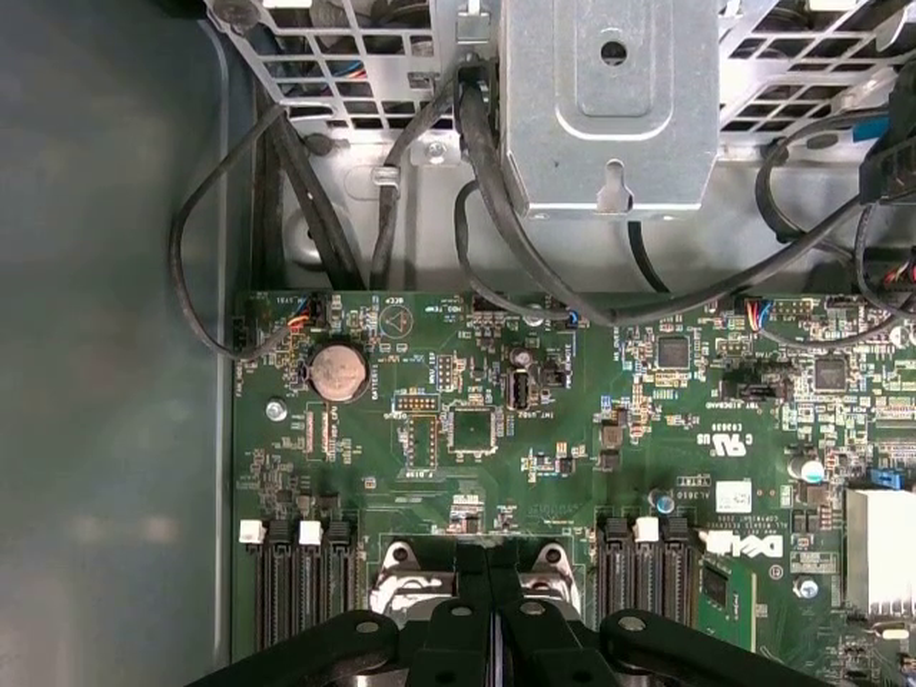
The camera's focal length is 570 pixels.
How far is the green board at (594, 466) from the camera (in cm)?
21.0
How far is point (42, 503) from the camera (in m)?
0.118
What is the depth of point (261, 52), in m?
0.162
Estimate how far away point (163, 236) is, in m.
0.167
